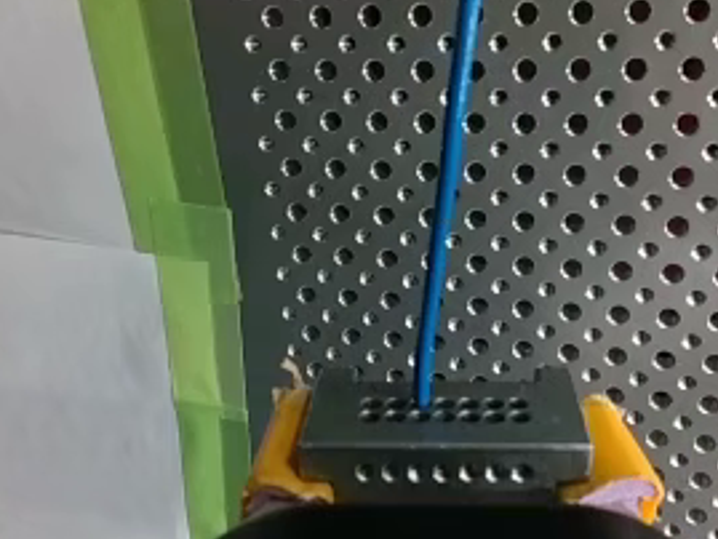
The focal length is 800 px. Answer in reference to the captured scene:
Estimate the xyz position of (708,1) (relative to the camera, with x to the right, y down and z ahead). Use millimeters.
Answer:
(122, -94, 276)

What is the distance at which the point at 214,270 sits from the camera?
38.4 centimetres

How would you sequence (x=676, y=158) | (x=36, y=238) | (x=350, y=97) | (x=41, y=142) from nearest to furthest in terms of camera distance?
(x=676, y=158) < (x=350, y=97) < (x=41, y=142) < (x=36, y=238)

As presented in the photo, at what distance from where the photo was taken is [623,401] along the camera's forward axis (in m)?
0.347

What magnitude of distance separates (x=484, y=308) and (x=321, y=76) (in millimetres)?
120

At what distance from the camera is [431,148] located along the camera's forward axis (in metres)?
0.327

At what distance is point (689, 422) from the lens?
1.120 feet

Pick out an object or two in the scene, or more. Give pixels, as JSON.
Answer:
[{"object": "single thin blue cable", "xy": [447, 164]}]

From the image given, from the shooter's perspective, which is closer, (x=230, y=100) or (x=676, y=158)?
(x=676, y=158)

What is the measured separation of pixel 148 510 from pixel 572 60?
341mm

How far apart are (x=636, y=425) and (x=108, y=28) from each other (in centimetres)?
28.4

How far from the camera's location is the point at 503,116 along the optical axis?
0.314 m

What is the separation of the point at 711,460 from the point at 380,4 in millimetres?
240

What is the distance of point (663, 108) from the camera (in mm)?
294

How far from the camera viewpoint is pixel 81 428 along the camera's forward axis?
0.462 m

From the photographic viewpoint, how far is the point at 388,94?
32.5 cm

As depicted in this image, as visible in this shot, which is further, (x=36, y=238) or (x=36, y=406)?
(x=36, y=406)

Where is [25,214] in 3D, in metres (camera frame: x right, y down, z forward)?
(-0.160, -0.026, 0.408)
